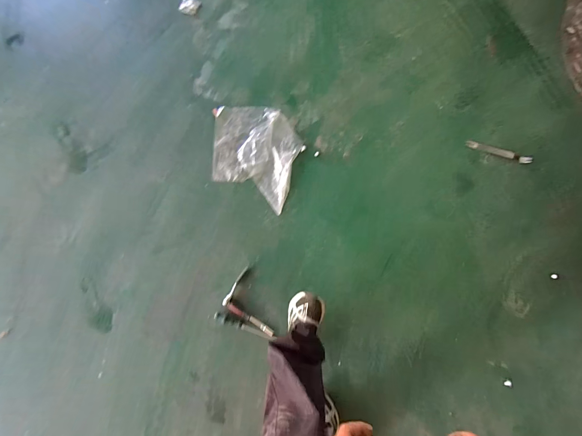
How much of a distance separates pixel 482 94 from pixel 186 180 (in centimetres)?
120.5

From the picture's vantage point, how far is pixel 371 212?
1054mm

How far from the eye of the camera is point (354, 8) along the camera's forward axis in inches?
45.25

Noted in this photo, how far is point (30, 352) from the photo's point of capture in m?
1.034

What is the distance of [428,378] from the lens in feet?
3.205

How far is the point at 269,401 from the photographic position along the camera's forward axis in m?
0.702

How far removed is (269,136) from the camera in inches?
43.05

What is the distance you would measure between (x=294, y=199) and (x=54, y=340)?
3.345 ft

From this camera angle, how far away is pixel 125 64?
1141mm

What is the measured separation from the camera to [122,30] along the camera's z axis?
3.708ft

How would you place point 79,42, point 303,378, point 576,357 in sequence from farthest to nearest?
1. point 79,42
2. point 576,357
3. point 303,378

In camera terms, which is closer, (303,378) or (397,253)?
(303,378)

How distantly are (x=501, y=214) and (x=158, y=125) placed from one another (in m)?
1.354

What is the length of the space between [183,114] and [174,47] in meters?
0.289

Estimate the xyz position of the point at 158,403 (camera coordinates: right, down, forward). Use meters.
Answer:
(-0.467, 0.655, 1.004)

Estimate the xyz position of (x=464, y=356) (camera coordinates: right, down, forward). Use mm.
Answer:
(605, 485, 991)

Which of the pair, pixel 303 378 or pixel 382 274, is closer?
pixel 303 378

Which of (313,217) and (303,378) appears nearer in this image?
(303,378)

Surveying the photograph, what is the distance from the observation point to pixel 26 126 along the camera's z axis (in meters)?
1.144

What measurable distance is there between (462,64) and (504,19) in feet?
0.951

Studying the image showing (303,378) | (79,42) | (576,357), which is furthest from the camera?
(79,42)

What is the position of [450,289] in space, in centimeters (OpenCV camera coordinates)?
(56.5, 25.5, 100.7)

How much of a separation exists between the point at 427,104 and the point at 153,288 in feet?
4.147
